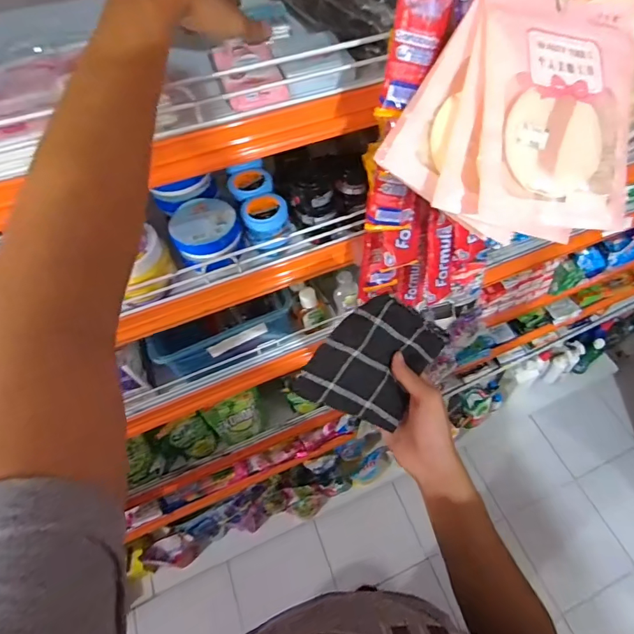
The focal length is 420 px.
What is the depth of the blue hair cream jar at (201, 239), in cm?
50.3
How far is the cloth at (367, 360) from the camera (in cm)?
41.8
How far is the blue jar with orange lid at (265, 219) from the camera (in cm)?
52.5
